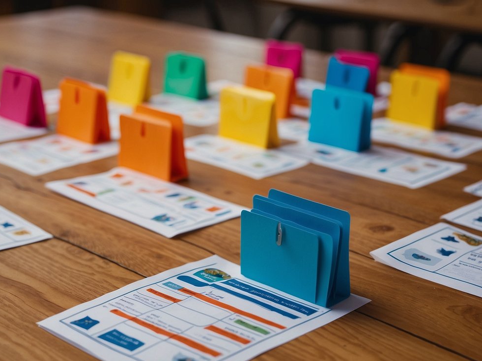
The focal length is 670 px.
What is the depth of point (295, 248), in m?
0.88
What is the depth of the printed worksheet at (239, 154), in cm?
143.5
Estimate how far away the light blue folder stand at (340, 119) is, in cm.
147.7
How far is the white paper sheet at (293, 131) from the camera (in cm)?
162.7
